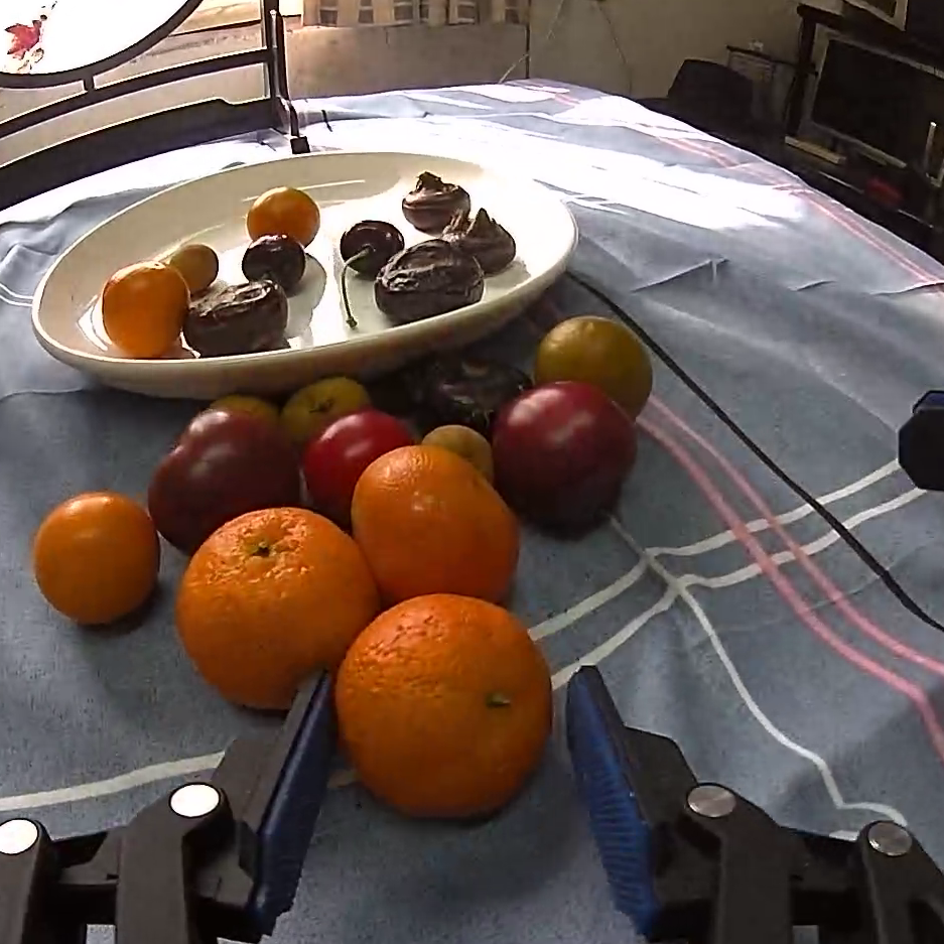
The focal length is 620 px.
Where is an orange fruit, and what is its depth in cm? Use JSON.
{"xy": [444, 694], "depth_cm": 10.4}
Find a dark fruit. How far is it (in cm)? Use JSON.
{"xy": [561, 444], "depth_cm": 15.9}
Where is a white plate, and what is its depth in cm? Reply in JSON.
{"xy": [355, 184], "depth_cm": 34.3}
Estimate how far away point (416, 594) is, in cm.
13.3
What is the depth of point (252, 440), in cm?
15.4
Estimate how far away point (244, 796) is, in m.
0.08
